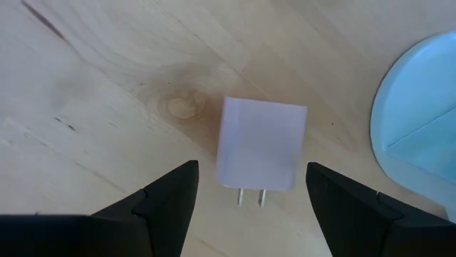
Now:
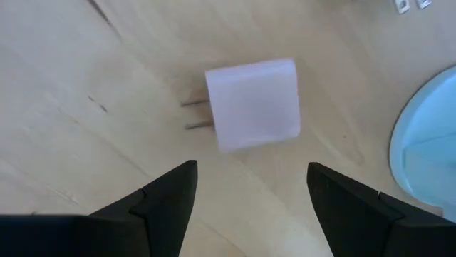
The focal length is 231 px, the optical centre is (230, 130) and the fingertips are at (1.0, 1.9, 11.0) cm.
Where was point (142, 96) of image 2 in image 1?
[109, 110]
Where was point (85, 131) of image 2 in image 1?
[55, 155]
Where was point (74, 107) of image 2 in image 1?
[40, 130]
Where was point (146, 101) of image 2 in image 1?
[113, 114]
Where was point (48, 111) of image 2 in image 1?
[14, 136]
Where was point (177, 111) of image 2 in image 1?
[148, 120]
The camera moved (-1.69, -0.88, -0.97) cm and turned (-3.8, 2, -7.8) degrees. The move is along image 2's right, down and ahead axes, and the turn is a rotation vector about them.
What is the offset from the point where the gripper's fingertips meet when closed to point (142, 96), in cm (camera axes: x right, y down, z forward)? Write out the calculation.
Match in image 1: (109, 110)
Lens distortion: small
Without the rotation = (109, 110) rotated by (3.8, -2, 7.8) degrees = (102, 77)
Shift in x = 102 - 142 = -40 px
Pixels from centre = 102 - 230 = -128 px
Depth = (focal length * move right - pixels from centre * move ahead) / shift = (231 * (-1.69) - (-128) * (-0.97)) / (-40) = (-390.39 - 124.16) / (-40) = -514.55 / (-40) = 12.9 cm
Right of the camera = (x - centre x) * depth / focal length = (142 - 230) * 12.9 / 231 = -4.9 cm
Down from the camera = (y - centre y) * depth / focal length = (96 - 130) * 12.9 / 231 = -1.9 cm
From the fingertips = (right, down, depth) - fingertips = (-4.9, -1.9, 12.9) - (1.0, 1.9, 11.0) = (-5.9, -3.8, 1.9) cm
Would closing now pinch that exact spot? no
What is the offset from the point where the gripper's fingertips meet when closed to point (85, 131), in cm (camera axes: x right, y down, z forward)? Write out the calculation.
Match in image 1: (55, 155)
Lens distortion: small
Without the rotation = (55, 155) rotated by (3.8, -2, 7.8) degrees = (41, 115)
Shift in x = 41 - 85 = -44 px
Pixels from centre = 41 - 230 = -189 px
Depth = (focal length * move right - pixels from centre * move ahead) / shift = (231 * (-1.69) - (-189) * (-0.97)) / (-44) = (-390.39 - 183.33) / (-44) = -573.72 / (-44) = 13.0 cm
Right of the camera = (x - centre x) * depth / focal length = (85 - 230) * 13.0 / 231 = -8.2 cm
Down from the camera = (y - centre y) * depth / focal length = (131 - 130) * 13.0 / 231 = 0.1 cm
From the fingertips = (right, down, depth) - fingertips = (-8.2, 0.1, 13.0) - (1.0, 1.9, 11.0) = (-9.2, -1.8, 2.0) cm
Would closing now pinch that exact spot? no
